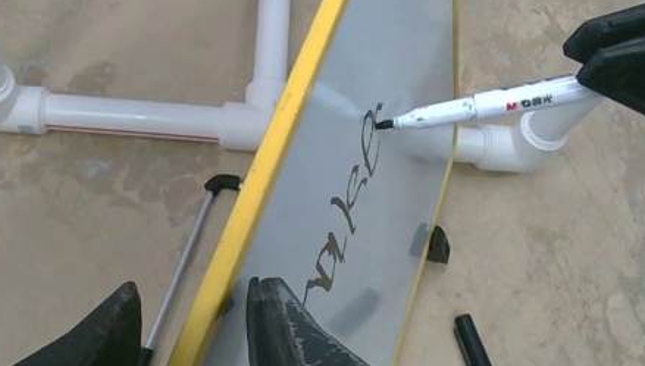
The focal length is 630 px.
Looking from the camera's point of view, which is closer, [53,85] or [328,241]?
[328,241]

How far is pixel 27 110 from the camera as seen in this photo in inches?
16.13

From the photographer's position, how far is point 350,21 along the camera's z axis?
186 mm

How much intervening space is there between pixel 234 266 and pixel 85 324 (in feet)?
0.132

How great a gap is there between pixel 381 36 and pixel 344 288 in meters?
0.096

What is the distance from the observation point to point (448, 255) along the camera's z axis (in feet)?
1.505

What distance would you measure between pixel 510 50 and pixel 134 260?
0.350 metres

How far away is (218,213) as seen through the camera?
43.8 cm

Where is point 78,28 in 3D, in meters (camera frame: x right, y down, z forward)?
(-0.193, -0.122, 0.478)

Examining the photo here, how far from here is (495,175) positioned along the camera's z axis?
0.494 meters

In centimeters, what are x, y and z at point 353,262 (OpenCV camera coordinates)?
(1.1, 3.1, 25.0)

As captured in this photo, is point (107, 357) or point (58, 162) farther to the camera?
point (58, 162)

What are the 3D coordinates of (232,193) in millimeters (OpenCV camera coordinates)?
(-65, 7, 447)

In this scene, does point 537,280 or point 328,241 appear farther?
point 537,280

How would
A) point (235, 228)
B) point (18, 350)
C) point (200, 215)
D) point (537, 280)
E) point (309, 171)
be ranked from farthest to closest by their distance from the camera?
point (537, 280) > point (200, 215) > point (18, 350) > point (309, 171) > point (235, 228)

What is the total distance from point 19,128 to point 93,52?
9.0 centimetres

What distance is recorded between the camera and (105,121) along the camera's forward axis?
42.4 cm

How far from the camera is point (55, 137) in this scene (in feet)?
1.429

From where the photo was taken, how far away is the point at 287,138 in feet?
0.513

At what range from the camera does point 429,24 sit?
0.951 ft

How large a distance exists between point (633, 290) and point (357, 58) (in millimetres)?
366

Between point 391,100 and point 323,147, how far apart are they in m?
0.074

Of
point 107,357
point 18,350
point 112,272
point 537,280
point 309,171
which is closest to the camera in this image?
point 107,357
